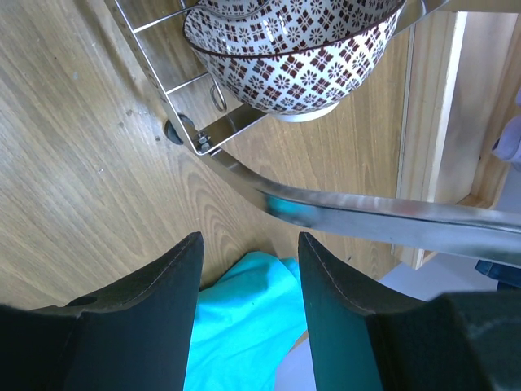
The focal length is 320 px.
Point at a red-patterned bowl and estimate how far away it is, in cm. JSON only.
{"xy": [291, 59], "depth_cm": 13.2}
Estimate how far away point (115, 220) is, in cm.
27.0
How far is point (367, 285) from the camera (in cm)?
8.4
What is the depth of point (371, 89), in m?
0.36
